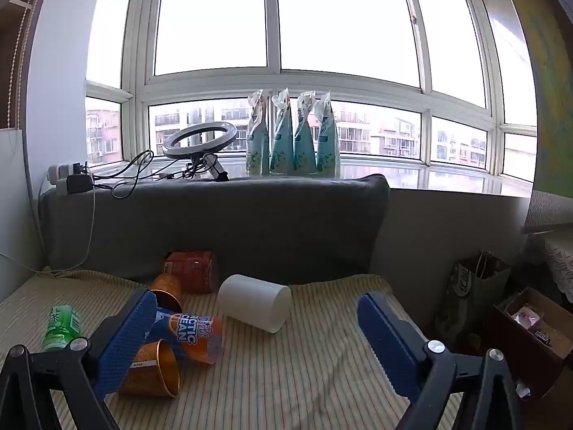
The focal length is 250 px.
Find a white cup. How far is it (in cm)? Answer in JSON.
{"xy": [258, 303], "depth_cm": 33.7}
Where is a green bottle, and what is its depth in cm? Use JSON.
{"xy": [64, 327], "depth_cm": 25.7}
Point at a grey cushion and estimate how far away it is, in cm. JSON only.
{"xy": [277, 230], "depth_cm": 49.3}
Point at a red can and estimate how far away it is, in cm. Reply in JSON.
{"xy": [195, 268], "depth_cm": 44.3}
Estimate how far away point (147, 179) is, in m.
0.541
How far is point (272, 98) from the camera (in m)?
0.588
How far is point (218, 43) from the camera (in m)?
1.031
